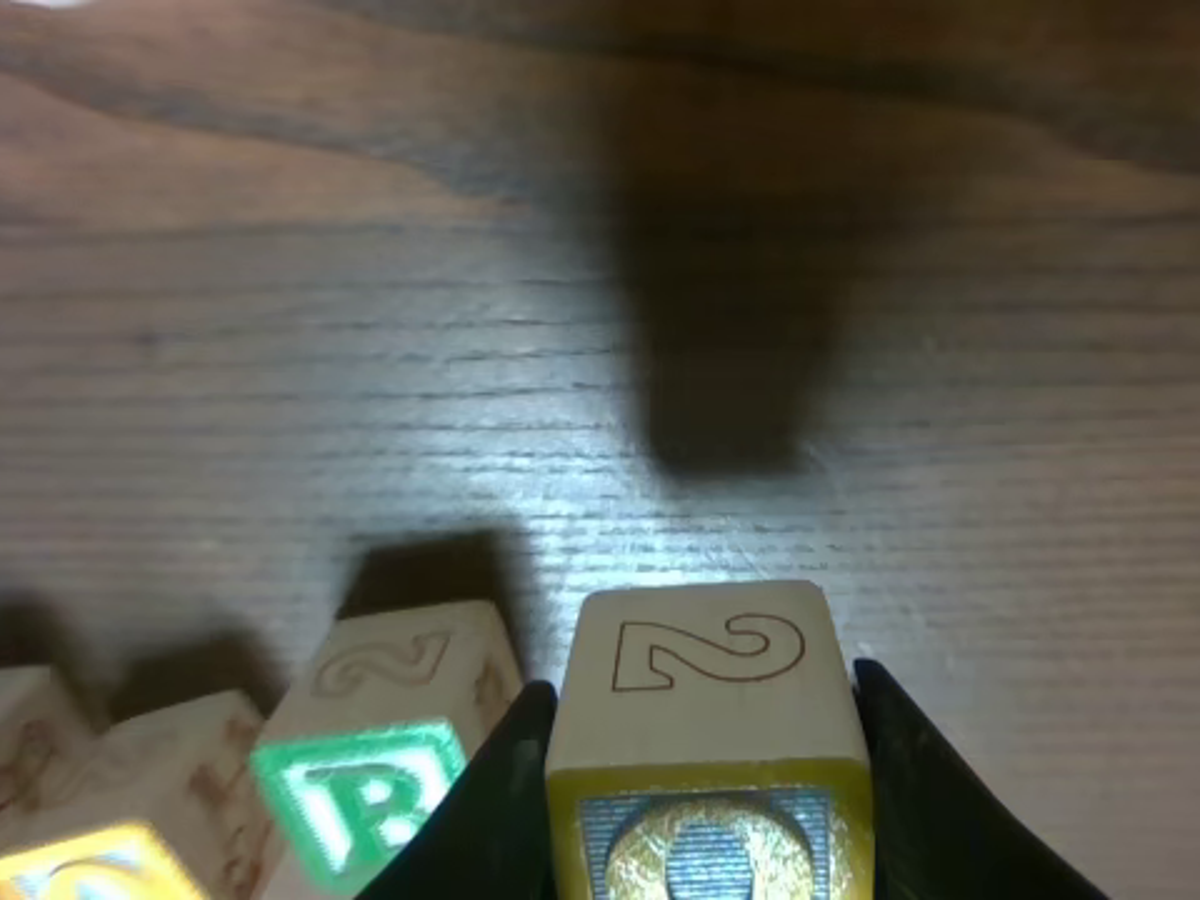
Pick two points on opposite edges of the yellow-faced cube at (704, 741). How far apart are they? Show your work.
Real span: about 2.9 cm
Endpoints: (551, 741), (863, 741)
Apparent span = 863 - 551 = 312 px
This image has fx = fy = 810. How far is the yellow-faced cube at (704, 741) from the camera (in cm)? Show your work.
Distance = focal length * real span / apparent span = 810 * 2.9 / 312 = 7.5 cm
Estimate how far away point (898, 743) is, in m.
0.074
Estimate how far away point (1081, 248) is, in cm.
11.4
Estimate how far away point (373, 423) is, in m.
0.126
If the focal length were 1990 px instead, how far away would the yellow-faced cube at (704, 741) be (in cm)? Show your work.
Distance = focal length * real span / apparent span = 1990 * 2.9 / 312 = 18.5 cm
